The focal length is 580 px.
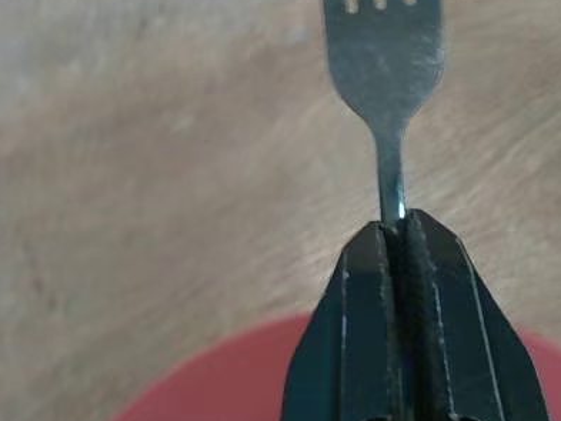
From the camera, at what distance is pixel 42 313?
0.219 m

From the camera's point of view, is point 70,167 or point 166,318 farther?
point 70,167

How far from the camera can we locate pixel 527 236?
7.68 inches

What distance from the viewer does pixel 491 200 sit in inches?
8.00

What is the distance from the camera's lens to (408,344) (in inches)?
3.22

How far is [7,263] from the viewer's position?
0.231 m

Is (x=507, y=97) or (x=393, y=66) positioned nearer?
(x=393, y=66)

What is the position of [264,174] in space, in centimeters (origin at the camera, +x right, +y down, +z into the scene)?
(-0.6, -1.4, 22.7)

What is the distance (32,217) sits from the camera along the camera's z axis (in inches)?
9.39

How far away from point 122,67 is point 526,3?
18.3cm

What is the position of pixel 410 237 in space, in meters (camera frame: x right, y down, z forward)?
(0.021, 0.004, 0.093)

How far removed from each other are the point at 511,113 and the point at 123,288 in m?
0.160

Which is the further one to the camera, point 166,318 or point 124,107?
point 124,107

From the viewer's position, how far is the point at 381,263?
0.287ft

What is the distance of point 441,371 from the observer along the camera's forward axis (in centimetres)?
6.8

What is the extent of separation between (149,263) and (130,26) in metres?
0.122

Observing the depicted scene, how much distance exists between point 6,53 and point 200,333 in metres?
0.172

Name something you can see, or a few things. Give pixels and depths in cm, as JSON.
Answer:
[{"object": "steel fork", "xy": [377, 34], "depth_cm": 10.9}]
